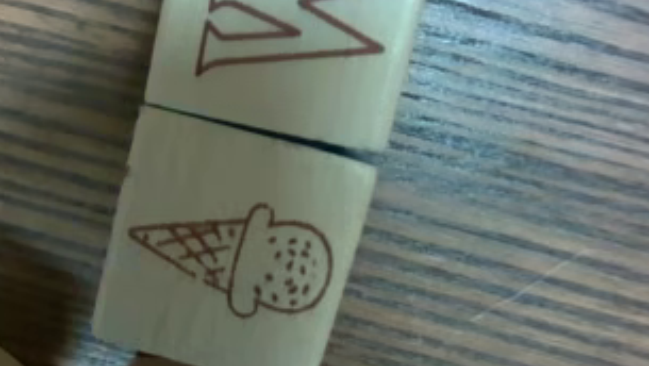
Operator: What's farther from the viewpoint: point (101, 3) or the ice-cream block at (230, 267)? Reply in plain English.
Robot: Point (101, 3) is the more distant one.
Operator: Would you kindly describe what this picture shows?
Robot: Two pale wooden blocks lie next to each other on a streaky wood-grain surface, one marked with an ice cream cone and the other with part of an outlined, letter-like shape.
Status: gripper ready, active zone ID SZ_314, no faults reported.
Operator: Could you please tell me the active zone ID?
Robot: The active zone ID is SZ_314.
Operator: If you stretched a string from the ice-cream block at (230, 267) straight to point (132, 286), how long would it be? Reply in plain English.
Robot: About 1.3 centimetres.
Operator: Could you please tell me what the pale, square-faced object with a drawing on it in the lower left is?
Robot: It is a light wooden block with an ice cream cone drawn on it.
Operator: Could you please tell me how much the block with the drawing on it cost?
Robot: Sorry, the photo can't tell me that.
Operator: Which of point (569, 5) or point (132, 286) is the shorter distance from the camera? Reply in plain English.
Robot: Point (132, 286) is in front.
